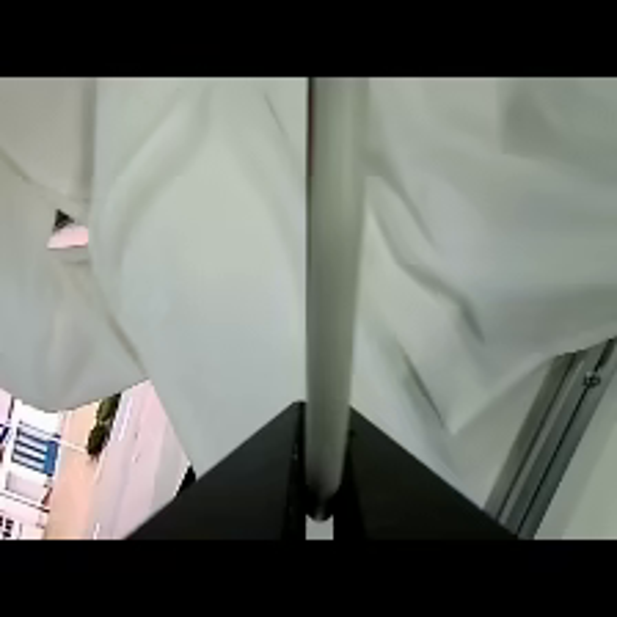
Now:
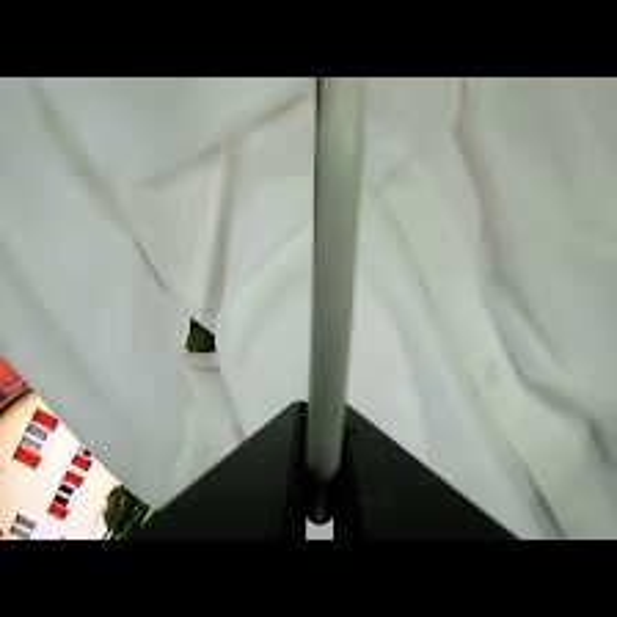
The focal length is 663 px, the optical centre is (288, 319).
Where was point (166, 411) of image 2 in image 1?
[36, 307]
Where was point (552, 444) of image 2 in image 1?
[426, 323]
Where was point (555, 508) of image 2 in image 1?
[428, 383]
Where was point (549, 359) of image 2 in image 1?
[423, 240]
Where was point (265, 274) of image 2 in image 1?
[132, 160]
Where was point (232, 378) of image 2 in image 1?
[104, 271]
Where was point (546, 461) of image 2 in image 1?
[420, 339]
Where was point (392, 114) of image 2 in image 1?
out of view
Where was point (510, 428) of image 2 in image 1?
[386, 309]
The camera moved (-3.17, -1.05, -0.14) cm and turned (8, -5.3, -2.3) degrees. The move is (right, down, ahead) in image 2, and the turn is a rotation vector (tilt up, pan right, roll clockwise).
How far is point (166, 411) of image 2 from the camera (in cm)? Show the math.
Match in image 1: (36, 307)
Lens distortion: small
With the camera's turn undone = (36, 307) rotated by (-8, 5.3, 2.3) degrees = (102, 390)
Disparity in x = 102 − 166 = -64 px
Pixels from centre = 102 − 288 = -186 px
Depth = (focal length × move right − pixels from centre × move ahead) / disparity = (663 × (-3.17) − (-186) × (-0.14)) / (-64) = (-2101.71 − 26.04) / (-64) = -2127.75 / (-64) = 33.2 cm
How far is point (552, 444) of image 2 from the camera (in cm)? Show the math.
Match in image 1: (426, 323)
Lens distortion: small
With the camera's turn undone = (426, 323) rotated by (-8, 5.3, 2.3) degrees = (491, 425)
Disparity in x = 491 − 552 = -61 px
Pixels from centre = 491 − 288 = 203 px
Depth = (focal length × move right − pixels from centre × move ahead) / disparity = (663 × (-3.17) − 203 × (-0.14)) / (-61) = (-2101.71 − (-28.42)) / (-61) = -2073.29 / (-61) = 34.0 cm
